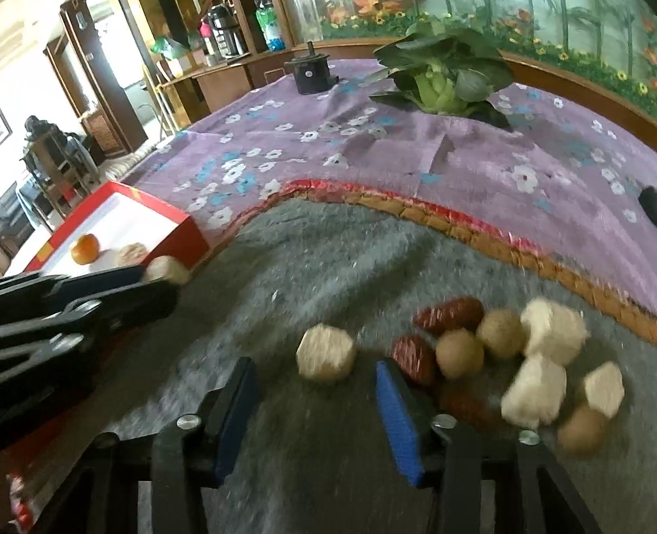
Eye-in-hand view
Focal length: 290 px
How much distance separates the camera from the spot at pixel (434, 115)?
about 27.2 centimeters
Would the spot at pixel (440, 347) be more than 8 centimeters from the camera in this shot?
yes
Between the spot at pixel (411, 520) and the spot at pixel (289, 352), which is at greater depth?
the spot at pixel (289, 352)
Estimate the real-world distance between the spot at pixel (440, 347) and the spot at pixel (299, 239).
about 10.8 centimeters
